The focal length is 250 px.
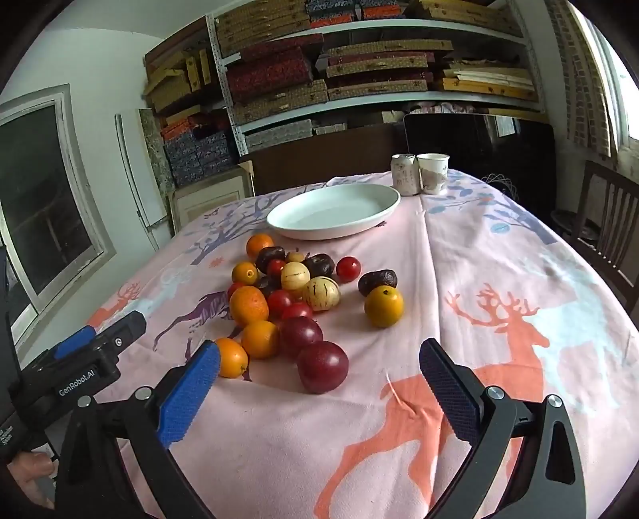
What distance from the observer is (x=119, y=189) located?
1.029 metres

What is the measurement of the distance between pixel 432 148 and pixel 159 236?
1.701m

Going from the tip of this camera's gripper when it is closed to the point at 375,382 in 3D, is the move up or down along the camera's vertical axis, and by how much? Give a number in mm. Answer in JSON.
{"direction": "down", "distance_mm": 47}

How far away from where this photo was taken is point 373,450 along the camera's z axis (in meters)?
0.123

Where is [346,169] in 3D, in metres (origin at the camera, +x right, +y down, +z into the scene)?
(0.134, -0.540, 1.211)

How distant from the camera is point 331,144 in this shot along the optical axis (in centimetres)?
116.6

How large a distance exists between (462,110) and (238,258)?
1.446m

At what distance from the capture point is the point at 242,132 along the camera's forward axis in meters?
1.203

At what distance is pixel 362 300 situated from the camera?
0.846 ft

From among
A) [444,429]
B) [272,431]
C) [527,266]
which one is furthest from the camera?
[527,266]

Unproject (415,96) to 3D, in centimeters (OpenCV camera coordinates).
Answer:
(49.0, -92.0, 97.3)

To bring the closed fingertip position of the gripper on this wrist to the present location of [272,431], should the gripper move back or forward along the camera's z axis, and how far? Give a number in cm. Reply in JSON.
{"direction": "forward", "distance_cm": 2.0}

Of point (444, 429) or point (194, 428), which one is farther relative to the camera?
point (194, 428)

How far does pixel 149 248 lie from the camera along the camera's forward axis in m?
1.291

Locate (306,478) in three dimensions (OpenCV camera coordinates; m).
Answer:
(-0.009, 0.131, 0.115)

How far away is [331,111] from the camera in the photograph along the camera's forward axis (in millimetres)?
1186

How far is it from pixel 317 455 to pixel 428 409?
8.1 centimetres

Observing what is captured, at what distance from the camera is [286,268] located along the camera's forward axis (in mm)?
278

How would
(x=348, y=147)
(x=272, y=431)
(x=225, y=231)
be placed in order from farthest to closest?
1. (x=348, y=147)
2. (x=225, y=231)
3. (x=272, y=431)

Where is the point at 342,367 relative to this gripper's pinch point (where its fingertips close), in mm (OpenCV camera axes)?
(14, 31, 36)

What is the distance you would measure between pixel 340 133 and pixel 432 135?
472 mm

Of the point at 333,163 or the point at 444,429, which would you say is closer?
the point at 444,429

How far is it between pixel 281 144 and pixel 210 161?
1.721 ft

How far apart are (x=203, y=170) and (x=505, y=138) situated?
181.8 centimetres

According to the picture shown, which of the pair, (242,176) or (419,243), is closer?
(419,243)

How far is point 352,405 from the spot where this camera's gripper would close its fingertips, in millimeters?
68

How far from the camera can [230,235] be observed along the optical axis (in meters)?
0.524
